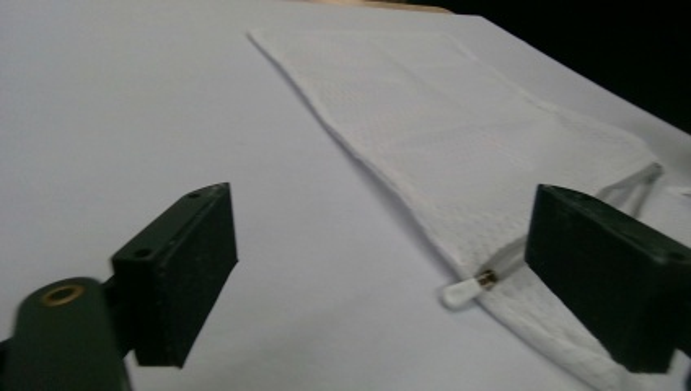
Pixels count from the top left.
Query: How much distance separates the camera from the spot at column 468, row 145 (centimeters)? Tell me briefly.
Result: Its depth is about 30.2 centimetres.
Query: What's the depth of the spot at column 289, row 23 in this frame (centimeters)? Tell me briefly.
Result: Approximately 40.1 centimetres.
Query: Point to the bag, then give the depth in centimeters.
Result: column 455, row 139, 30.5 centimetres
